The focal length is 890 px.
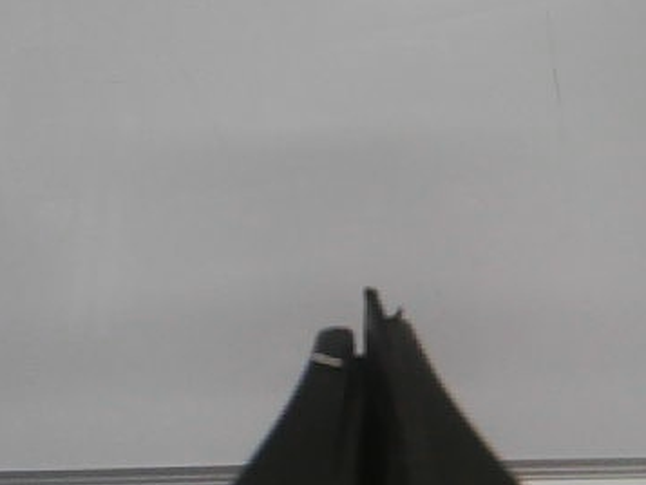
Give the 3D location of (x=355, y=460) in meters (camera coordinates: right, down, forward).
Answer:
(0.003, 0.020, 0.085)

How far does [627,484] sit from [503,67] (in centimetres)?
17.6

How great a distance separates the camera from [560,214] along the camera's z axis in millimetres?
342

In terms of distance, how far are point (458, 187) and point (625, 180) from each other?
2.48 inches

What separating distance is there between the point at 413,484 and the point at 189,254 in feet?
0.946

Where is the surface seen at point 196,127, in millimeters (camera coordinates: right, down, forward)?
(-50, -45, 348)

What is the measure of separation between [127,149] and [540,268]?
16.8cm

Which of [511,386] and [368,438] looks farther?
[511,386]

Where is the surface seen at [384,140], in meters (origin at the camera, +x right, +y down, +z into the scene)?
(0.024, -0.039, 0.341)

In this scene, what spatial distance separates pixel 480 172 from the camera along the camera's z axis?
0.340 meters

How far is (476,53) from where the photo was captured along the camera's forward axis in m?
0.330

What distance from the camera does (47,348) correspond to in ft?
1.236

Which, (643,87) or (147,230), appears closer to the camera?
(643,87)

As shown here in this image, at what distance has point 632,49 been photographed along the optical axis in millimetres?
324

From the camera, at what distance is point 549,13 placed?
0.324m

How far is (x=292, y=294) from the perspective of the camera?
14.18 inches

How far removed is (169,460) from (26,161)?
13.6cm

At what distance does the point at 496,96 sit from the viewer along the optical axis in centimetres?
33.3

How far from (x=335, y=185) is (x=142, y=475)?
14.8cm

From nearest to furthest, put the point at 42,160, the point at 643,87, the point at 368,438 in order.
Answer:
the point at 368,438 → the point at 643,87 → the point at 42,160

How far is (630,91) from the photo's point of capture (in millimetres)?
327

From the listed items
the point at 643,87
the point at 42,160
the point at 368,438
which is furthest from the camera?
the point at 42,160

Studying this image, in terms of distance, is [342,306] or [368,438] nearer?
[368,438]
